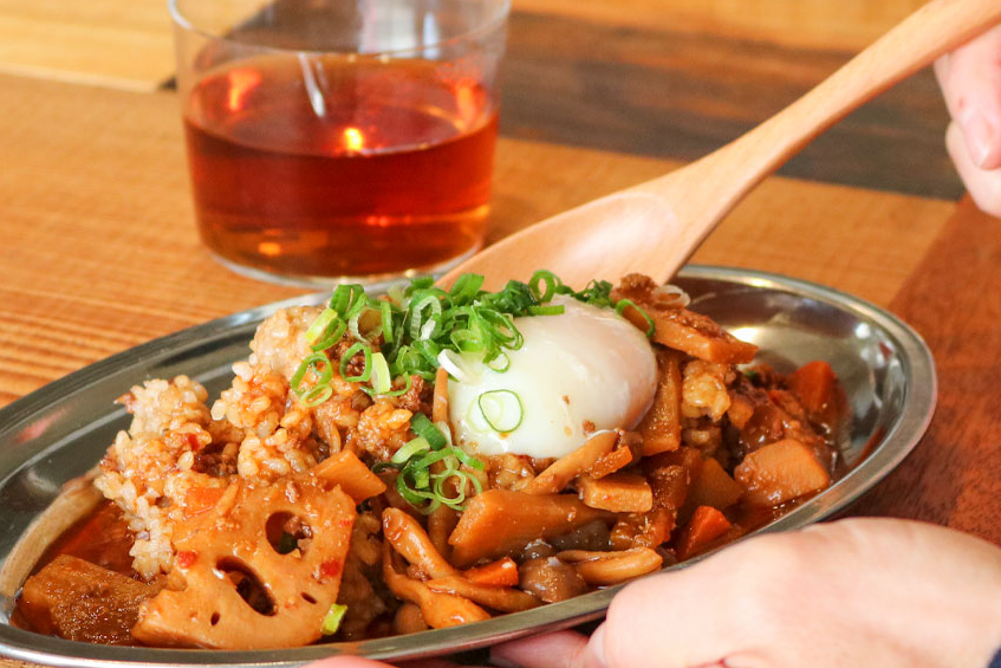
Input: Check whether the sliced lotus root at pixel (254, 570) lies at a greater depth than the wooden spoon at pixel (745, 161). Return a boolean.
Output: False
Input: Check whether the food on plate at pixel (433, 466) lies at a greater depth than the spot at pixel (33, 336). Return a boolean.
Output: False
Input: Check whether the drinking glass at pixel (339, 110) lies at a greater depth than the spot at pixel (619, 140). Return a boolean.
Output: False
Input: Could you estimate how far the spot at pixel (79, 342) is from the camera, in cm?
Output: 65.9 cm
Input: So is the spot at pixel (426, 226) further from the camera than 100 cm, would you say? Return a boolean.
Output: False
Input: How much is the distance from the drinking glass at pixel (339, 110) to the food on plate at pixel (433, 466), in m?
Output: 0.148 m
